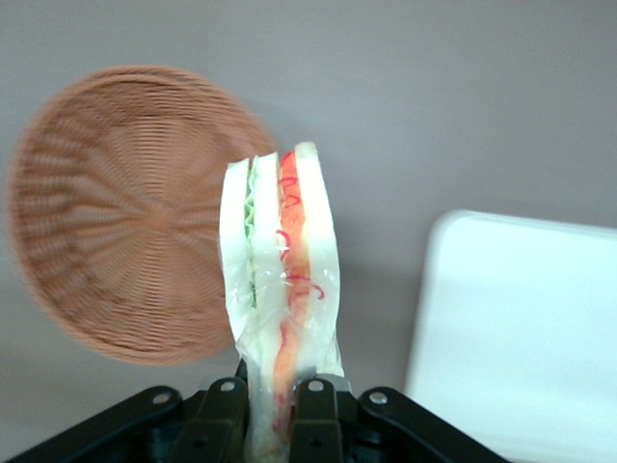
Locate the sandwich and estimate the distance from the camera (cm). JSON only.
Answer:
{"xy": [281, 288], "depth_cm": 14.0}

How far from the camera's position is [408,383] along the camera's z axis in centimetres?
42.0

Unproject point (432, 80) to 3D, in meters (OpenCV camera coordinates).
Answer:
(0.125, -0.161, 0.384)

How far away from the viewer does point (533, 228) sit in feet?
1.28

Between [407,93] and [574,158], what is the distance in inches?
7.29

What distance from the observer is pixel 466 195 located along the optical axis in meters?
0.39

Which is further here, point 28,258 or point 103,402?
point 103,402

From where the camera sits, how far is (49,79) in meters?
0.41

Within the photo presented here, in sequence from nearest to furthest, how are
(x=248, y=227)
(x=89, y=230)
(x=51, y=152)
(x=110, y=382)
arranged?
(x=248, y=227), (x=51, y=152), (x=89, y=230), (x=110, y=382)

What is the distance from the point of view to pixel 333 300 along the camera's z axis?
0.460ft

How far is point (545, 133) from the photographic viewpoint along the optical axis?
0.38 m

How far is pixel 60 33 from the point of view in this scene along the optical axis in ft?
1.32

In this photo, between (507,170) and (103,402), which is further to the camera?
(103,402)

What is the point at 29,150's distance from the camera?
1.200 feet

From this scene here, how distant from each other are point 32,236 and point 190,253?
161mm

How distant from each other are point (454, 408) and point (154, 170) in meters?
0.42

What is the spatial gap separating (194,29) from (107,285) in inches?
11.60

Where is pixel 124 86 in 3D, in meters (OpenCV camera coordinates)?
(-0.179, -0.144, 0.356)
